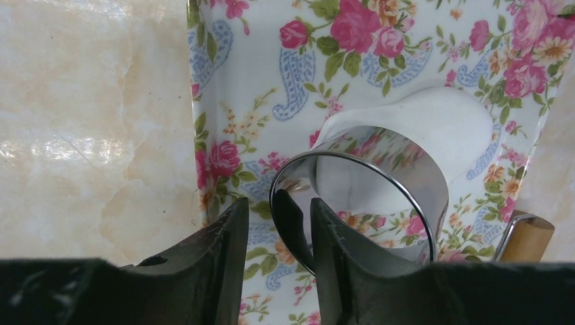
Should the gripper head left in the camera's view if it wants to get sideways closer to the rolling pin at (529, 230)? no
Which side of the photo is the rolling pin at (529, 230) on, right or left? right
